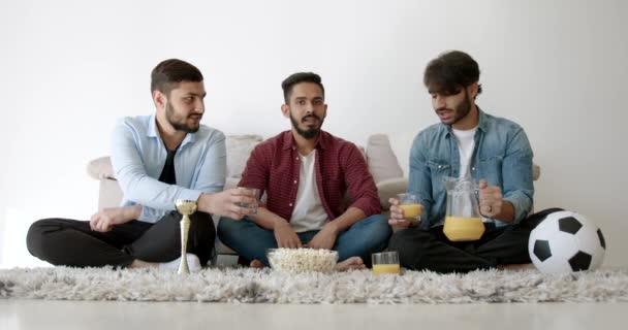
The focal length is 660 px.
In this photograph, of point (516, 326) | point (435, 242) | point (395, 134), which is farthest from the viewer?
point (395, 134)

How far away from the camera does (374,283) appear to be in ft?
5.25

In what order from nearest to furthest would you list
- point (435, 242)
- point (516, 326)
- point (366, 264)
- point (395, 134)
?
1. point (516, 326)
2. point (435, 242)
3. point (366, 264)
4. point (395, 134)

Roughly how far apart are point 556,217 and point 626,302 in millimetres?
566

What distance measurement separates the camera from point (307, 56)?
3697mm

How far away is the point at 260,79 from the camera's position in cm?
371

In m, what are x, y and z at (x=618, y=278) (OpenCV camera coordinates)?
(0.79, 0.30, 1.71)

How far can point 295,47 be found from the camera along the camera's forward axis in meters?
3.71

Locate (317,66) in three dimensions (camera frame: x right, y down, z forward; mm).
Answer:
(20, -550, 3684)

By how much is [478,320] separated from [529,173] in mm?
1249

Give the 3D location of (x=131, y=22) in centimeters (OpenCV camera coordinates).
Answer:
(-105, -82, 379)

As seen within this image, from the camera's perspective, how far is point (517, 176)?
233 centimetres

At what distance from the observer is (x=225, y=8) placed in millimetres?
3764

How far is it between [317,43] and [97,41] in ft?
4.16

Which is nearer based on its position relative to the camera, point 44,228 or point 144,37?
point 44,228

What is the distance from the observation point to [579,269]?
1955mm

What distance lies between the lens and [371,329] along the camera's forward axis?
113 centimetres

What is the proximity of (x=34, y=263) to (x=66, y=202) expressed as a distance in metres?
0.37

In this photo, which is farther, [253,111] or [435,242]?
[253,111]

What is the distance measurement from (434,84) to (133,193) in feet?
3.73

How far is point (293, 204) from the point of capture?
2676mm

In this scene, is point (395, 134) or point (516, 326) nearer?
point (516, 326)

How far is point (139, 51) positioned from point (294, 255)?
2.17 metres
